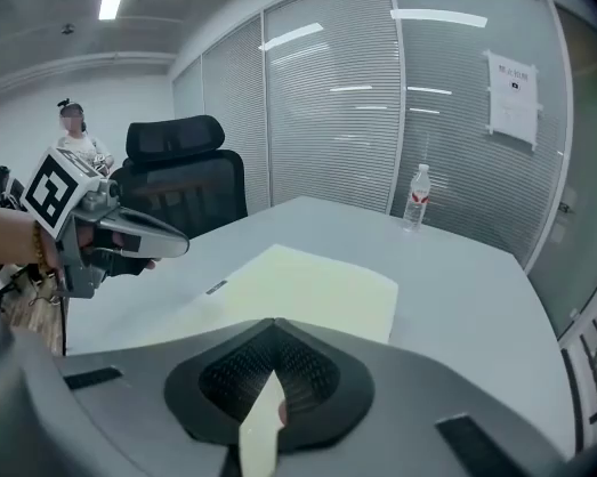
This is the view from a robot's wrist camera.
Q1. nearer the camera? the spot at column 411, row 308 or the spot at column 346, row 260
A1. spot at column 411, row 308

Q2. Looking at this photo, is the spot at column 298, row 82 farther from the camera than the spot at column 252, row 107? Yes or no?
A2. no

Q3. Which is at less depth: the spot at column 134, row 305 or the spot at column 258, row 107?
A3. spot at column 134, row 305

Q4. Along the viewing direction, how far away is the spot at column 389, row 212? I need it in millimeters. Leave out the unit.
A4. 1091

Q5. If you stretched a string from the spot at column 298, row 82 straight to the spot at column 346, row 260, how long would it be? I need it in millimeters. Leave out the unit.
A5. 1347

